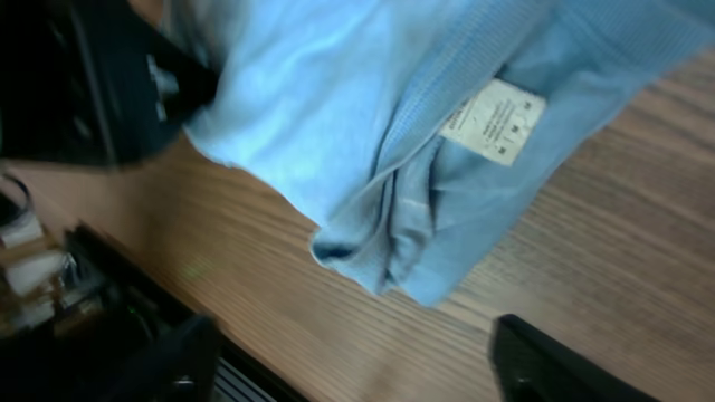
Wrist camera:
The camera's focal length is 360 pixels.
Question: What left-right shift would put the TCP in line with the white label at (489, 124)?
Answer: 50 millimeters to the right

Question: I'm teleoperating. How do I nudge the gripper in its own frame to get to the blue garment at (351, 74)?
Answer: 2 millimeters to the left, 54 millimeters up and 104 millimeters forward

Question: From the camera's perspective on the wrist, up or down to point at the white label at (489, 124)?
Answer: up

